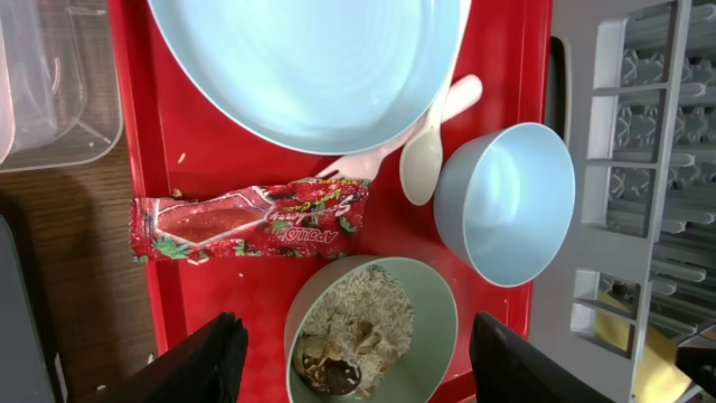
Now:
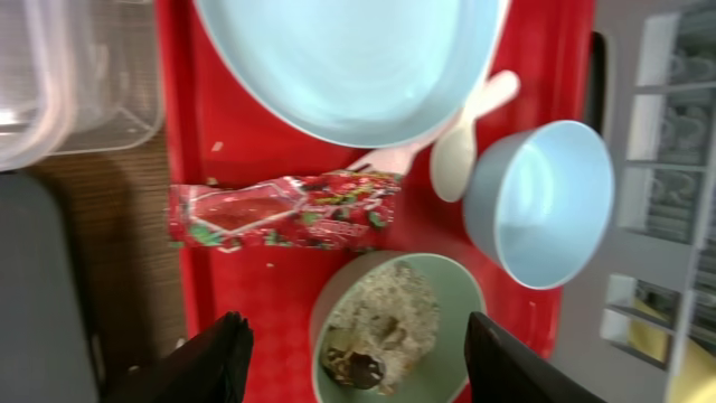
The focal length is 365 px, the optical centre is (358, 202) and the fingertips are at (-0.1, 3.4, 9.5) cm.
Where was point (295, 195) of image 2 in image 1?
[263, 204]
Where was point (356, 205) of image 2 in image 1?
[326, 212]
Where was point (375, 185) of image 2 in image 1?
[344, 191]
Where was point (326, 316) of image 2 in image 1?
[298, 324]
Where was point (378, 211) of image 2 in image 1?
[349, 216]
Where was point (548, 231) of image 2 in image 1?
[516, 229]
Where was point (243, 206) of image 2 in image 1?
[210, 217]
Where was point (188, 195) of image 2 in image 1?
[152, 208]
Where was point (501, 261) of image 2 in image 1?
[472, 261]
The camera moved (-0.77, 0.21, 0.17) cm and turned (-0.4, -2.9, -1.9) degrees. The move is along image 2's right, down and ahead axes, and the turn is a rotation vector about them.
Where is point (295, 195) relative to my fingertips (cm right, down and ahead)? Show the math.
Same point in image 1: (263, 204)
Lens distortion: small, but the point shifts too little to triangulate reliably
Depth ≈ 20.5 cm
Right of the camera = (x - centre x) × depth / focal length = (295 - 358) × 20.5 / 365 = -3.5 cm
Down from the camera = (y - centre y) × depth / focal length = (195 - 202) × 20.5 / 365 = -0.4 cm
From the fingertips = (right, down, depth) - fingertips = (-3.5, -0.4, 20.5) - (-0.1, 3.4, 9.5) = (-3.4, -3.8, 11.0) cm
Between the fingers? no
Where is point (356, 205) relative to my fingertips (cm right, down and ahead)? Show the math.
Same point in image 1: (326, 212)
Lens distortion: small
Corrected for the turn = (326, 212) rotated by (0.4, 2.9, 1.9) degrees = (344, 209)
Parallax in x = 344 - 356 = -12 px
Pixels from centre = 344 - 358 = -14 px
Depth = (focal length × move right - pixels from centre × move ahead) / parallax = (365 × (-0.77) - (-14) × 0.17) / (-12) = (-281.05 - (-2.38)) / (-12) = -278.67 / (-12) = 23.2 cm
Right of the camera = (x - centre x) × depth / focal length = (356 - 358) × 23.2 / 365 = -0.1 cm
Down from the camera = (y - centre y) × depth / focal length = (205 - 202) × 23.2 / 365 = 0.2 cm
From the fingertips = (right, down, depth) - fingertips = (-0.1, 0.2, 23.2) - (-0.1, 3.4, 9.5) = (0.0, -3.2, 13.7) cm
Between the fingers? no
